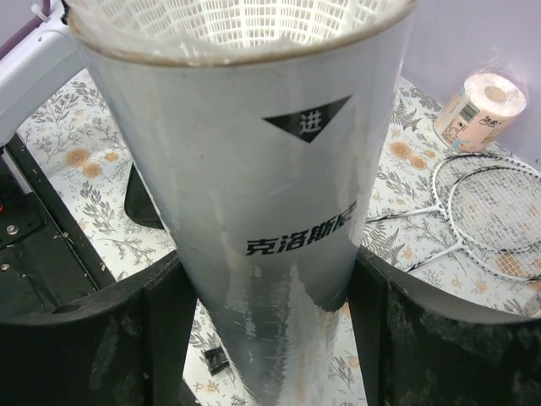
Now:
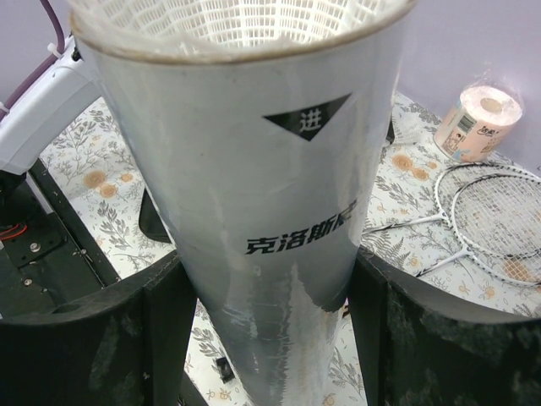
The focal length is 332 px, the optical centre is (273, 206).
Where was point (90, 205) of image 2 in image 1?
[73, 185]
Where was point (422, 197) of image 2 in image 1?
[419, 187]
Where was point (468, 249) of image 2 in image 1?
[463, 243]
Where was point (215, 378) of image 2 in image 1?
[203, 370]
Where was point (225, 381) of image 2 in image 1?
[213, 373]
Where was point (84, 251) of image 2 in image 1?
[66, 234]
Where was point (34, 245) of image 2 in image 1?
[11, 228]
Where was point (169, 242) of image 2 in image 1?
[157, 228]
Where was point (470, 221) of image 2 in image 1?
[466, 213]
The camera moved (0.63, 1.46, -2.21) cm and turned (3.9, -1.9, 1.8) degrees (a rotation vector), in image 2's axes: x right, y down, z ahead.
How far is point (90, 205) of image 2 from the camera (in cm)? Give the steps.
Same point in image 1: (73, 185)
Lens distortion: small
Without the rotation = (73, 185) rotated by (-3.9, 1.9, -1.8) degrees = (88, 214)
Disparity in y = 214 - 205 = 9 px, too small to triangulate
Estimated depth: about 55.8 cm
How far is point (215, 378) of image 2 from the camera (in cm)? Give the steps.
Same point in image 1: (203, 370)
Lens distortion: small
Without the rotation = (203, 370) rotated by (-3.9, 1.9, -1.8) degrees = (218, 400)
Disparity in y = 400 - 378 = 22 px
Pixels from centre = 400 - 206 = 194 px
Depth = (focal length * move down - pixels from centre * move ahead) / disparity = (332 * 1.46 - 194 * (-2.21)) / 22 = (484.72 - (-428.74)) / 22 = 913.46 / 22 = 41.5 cm
